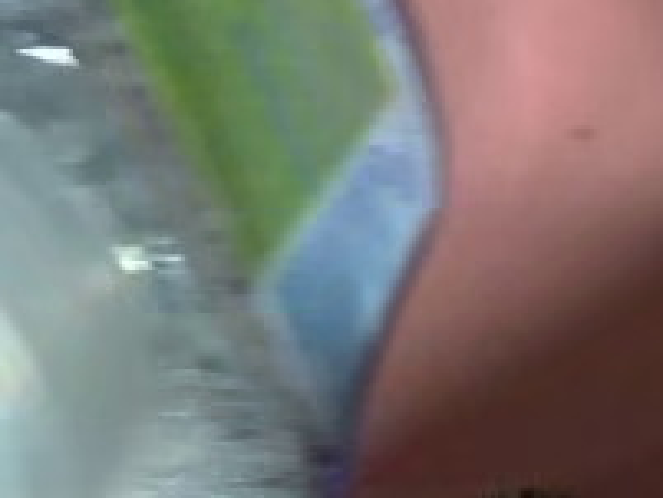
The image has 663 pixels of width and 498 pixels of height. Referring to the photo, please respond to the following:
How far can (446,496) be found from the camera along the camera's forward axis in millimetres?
212

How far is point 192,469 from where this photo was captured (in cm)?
10.0

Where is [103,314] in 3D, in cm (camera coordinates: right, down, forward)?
(-1.8, 0.5, 9.0)

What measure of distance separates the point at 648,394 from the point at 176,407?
0.12 meters

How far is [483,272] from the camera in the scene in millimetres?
192

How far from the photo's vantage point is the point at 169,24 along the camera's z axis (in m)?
0.10

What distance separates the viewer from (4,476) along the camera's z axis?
0.264 feet

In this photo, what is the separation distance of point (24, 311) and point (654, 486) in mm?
148

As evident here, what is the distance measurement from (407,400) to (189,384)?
0.374 feet

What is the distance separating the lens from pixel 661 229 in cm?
18.1

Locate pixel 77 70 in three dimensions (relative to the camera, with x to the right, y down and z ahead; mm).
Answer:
(-19, -14, 86)

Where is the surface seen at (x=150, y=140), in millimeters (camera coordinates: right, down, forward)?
(-14, -9, 90)

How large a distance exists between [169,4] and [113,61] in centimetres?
1.4

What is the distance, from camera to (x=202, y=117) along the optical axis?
0.10 metres

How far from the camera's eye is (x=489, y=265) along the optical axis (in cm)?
19.2

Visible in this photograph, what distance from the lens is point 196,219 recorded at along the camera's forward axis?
0.09 meters
